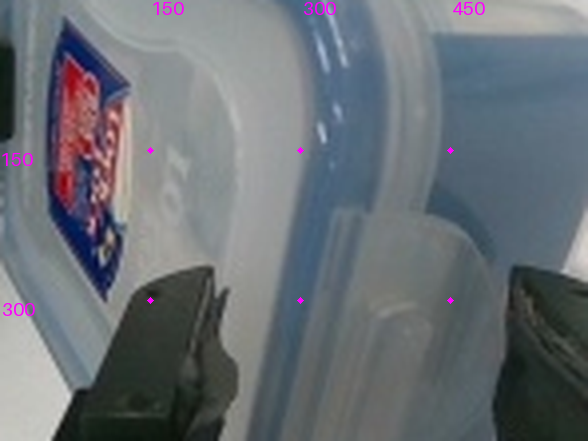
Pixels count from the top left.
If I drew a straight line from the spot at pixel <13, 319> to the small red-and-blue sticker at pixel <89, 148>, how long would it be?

0.094 m

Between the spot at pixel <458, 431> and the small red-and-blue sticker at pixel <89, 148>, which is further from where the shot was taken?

the small red-and-blue sticker at pixel <89, 148>

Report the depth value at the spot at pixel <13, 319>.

0.233 m

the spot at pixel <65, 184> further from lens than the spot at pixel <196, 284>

yes

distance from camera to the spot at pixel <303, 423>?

0.093 m

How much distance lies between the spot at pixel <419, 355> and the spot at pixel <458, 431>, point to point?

0.031 m

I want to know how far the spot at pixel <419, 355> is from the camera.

0.099 m

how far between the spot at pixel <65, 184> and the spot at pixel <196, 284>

0.084 m

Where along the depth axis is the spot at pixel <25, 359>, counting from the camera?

0.222 m

